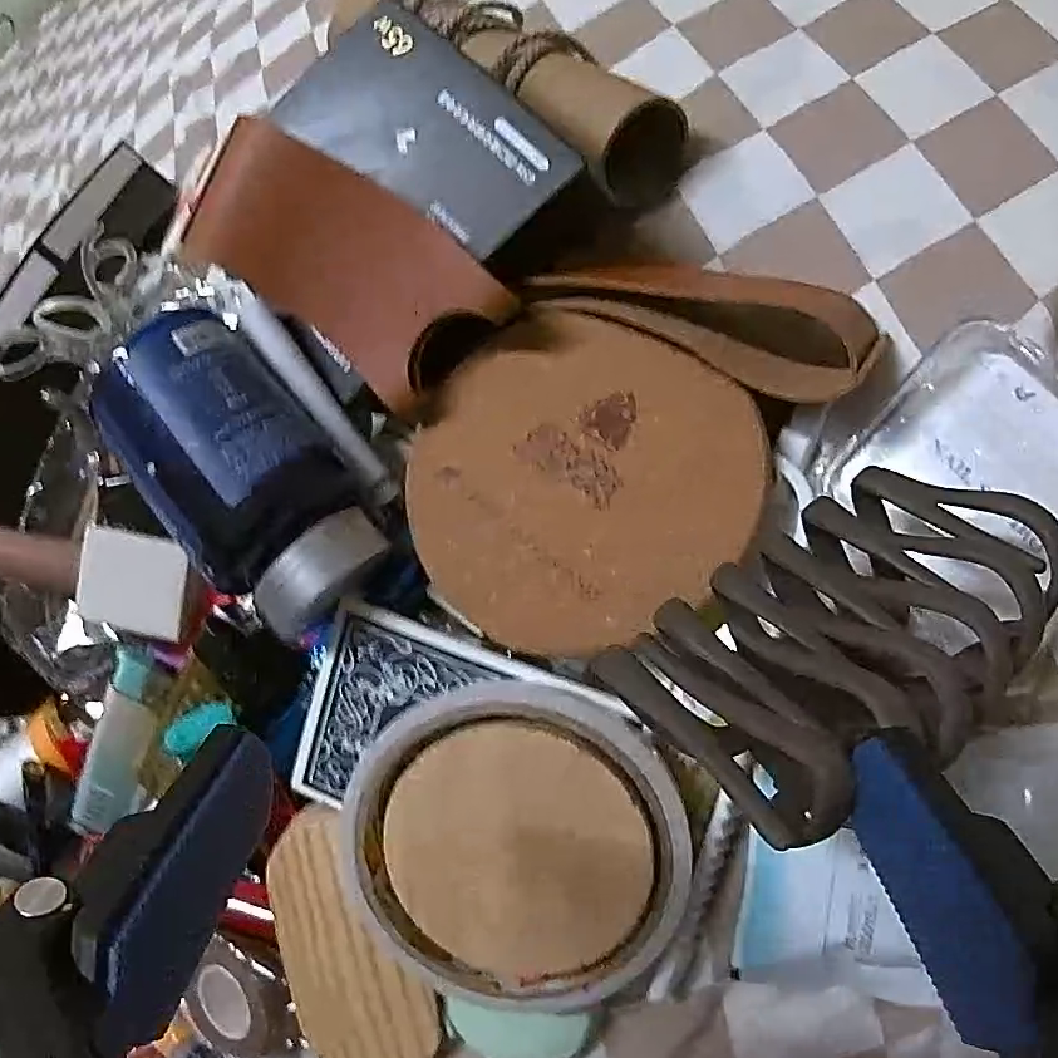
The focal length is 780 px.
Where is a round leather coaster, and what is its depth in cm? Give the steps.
Location: (587, 471)
Endpoints: (510, 647), (653, 338)
Span in pixels = √((653 − 510)² + (647 − 338)²) = 340 px
Physical span ≈ 9.0 cm
Depth = focal length × physical span / span in pixels = 780 × 9.0 / 340 = 20.6 cm
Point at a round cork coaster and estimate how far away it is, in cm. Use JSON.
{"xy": [517, 845], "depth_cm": 17.4}
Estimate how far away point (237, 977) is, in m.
0.219
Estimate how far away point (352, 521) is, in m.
0.194
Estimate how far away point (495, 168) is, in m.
0.198
